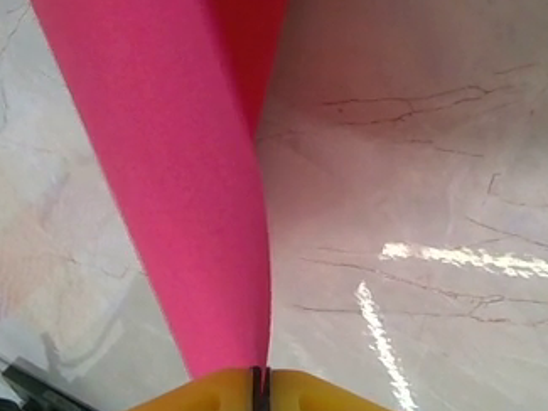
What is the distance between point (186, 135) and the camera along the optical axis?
13.8cm

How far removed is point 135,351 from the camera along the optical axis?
0.285 metres

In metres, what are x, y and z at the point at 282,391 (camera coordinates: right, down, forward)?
(0.001, 0.023, 0.084)

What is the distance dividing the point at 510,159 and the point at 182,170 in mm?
73

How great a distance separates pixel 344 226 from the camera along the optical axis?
0.136m

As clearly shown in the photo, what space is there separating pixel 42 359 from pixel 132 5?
1.176 ft

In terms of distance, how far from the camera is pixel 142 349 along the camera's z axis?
280 mm

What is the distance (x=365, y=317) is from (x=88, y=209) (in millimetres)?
103

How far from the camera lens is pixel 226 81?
0.394ft

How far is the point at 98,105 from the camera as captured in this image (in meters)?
0.153

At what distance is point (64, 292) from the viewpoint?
29.4cm

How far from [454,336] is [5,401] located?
44.4 centimetres

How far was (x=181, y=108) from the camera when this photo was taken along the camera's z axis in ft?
0.436

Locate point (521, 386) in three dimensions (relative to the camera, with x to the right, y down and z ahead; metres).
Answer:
(0.049, 0.036, 0.136)

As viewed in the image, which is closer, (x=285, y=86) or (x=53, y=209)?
(x=285, y=86)

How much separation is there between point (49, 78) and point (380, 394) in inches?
4.72

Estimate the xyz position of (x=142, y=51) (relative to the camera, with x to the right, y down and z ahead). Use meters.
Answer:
(-0.026, -0.030, 0.127)

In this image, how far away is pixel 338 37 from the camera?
0.340 feet

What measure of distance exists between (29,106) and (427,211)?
0.413 ft

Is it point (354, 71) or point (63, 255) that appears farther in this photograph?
point (63, 255)

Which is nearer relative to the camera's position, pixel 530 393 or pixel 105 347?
pixel 530 393

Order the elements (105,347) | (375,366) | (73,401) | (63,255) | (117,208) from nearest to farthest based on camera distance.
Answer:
(375,366) → (117,208) → (63,255) → (105,347) → (73,401)

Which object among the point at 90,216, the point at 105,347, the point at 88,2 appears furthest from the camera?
the point at 105,347
